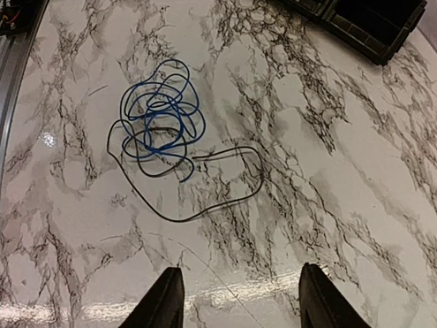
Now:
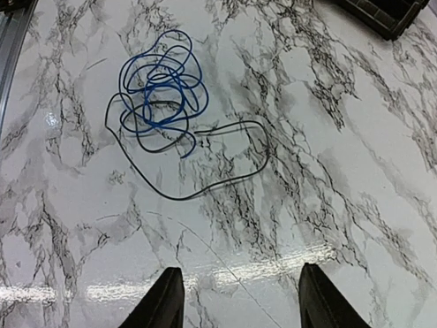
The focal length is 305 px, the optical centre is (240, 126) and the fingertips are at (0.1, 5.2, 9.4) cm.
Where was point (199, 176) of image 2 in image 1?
[197, 199]
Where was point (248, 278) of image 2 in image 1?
[245, 295]
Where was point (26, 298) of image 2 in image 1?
[31, 314]
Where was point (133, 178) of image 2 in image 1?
[135, 201]
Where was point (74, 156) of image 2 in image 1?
[78, 180]
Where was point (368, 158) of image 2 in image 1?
[358, 180]
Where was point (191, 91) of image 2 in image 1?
[188, 118]
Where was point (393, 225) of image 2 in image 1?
[383, 243]
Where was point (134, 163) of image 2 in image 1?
[135, 186]
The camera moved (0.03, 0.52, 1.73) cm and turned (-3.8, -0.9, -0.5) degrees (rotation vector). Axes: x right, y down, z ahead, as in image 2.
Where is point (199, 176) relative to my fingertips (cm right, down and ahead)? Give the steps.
Match in image 1: (197, 199)
Lens distortion: small
Corrected for the turn = (197, 199) rotated by (3.8, 0.9, 0.5) degrees = (202, 177)
Disparity in x = 202 − 199 = 3 px, too small to triangulate
Depth ≈ 28.0 cm
Right of the camera = (x − centre x) × depth ÷ focal length = (199 − 240) × 28.0 ÷ 305 = -3.8 cm
Down from the camera = (y − centre y) × depth ÷ focal length = (176 − 126) × 28.0 ÷ 305 = 4.6 cm
Offset = (right, down, depth) − fingertips = (-3.8, 4.6, 28.0) − (0.1, 5.2, 9.4) = (-3.9, -0.6, 18.6) cm
Between the fingers? no
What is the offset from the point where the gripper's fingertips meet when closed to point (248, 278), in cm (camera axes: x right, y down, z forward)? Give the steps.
Match in image 1: (245, 295)
Lens distortion: too large to triangulate
Depth ≈ 23.8 cm
Right of the camera ≈ 0.7 cm
Down from the camera ≈ 12.9 cm
Offset = (right, down, depth) − fingertips = (0.7, 12.9, 23.8) − (0.1, 5.2, 9.4) = (0.6, 7.7, 14.4) cm
Between the fingers? no
